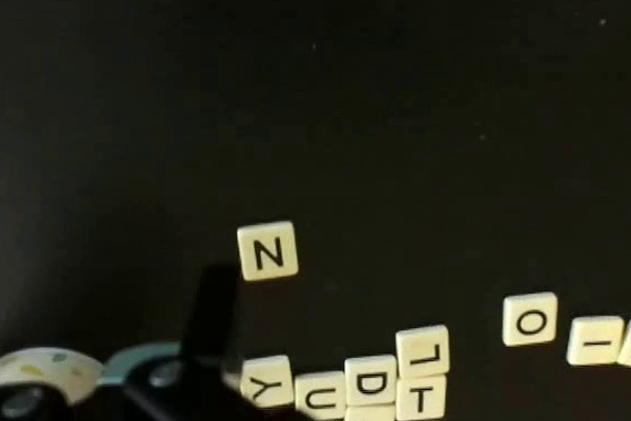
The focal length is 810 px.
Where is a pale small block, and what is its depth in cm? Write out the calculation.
Pixel: (269, 238)
Opposite edges: (240, 255), (296, 247)
Span in pixels = sqrt((296 - 240)^2 + (255 - 247)^2) = 57 px
Physical span ≈ 1.9 cm
Depth = focal length * physical span / span in pixels = 810 * 1.9 / 57 = 27.0 cm
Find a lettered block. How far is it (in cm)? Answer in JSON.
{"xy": [422, 344], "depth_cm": 29.7}
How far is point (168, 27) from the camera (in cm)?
24.7
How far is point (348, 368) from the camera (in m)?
0.297
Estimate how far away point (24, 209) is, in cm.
26.4
